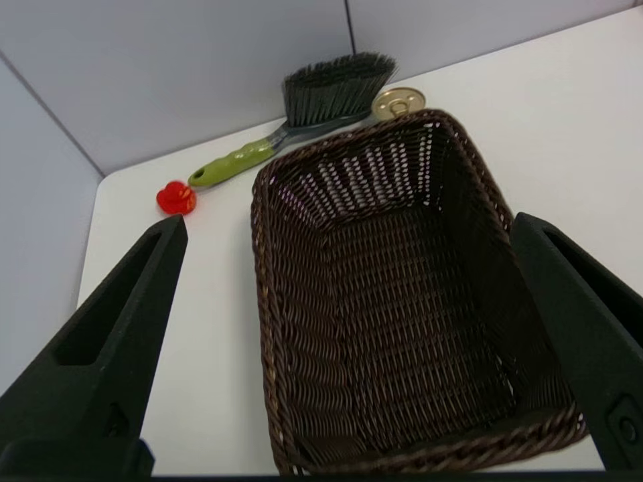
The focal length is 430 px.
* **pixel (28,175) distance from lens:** 50.2 cm
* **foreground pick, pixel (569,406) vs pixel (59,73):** pixel (569,406)
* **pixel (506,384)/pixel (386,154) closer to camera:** pixel (506,384)
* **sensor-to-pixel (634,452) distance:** 7.2 cm
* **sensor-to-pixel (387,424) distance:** 33.9 cm
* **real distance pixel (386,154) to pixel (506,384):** 23.5 cm
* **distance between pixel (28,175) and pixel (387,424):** 48.2 cm
